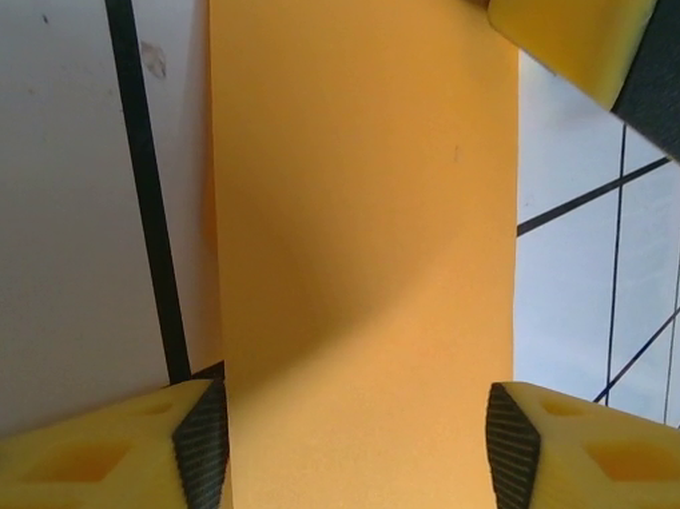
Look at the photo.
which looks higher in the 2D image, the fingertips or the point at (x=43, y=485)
the fingertips

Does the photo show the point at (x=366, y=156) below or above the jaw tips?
above

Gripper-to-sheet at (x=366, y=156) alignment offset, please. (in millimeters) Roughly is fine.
right: 2 mm, up: 32 mm

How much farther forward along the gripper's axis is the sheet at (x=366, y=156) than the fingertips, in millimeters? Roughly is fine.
approx. 40 mm

